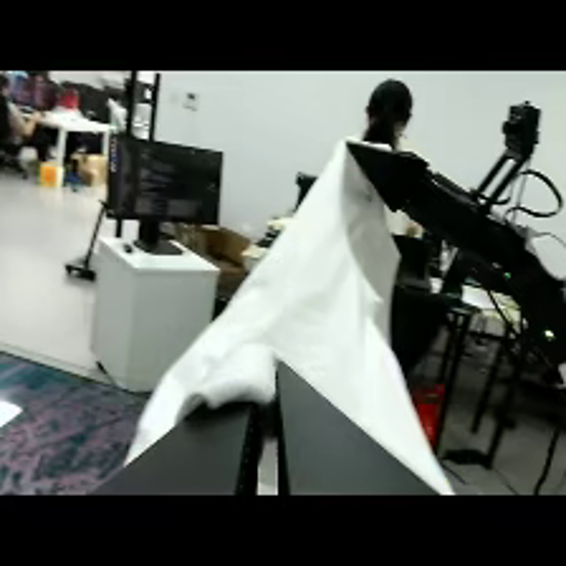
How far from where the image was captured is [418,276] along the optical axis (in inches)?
75.90

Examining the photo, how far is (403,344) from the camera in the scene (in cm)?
184.2

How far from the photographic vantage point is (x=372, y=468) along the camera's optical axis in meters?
0.110

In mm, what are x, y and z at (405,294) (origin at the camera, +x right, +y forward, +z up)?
(420, 1802, -6)

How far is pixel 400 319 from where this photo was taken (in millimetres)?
1824

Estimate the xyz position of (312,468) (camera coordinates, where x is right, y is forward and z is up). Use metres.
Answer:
(0.009, 0.113, -0.033)

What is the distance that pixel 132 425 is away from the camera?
4.081 feet

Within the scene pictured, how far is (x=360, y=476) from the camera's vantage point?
107mm

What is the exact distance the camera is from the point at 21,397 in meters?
1.253

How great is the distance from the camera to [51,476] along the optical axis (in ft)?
0.426

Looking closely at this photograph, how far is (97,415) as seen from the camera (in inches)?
49.26

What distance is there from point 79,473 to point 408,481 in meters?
1.056

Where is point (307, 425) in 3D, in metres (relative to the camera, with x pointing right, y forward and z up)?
(0.009, 0.128, -0.028)
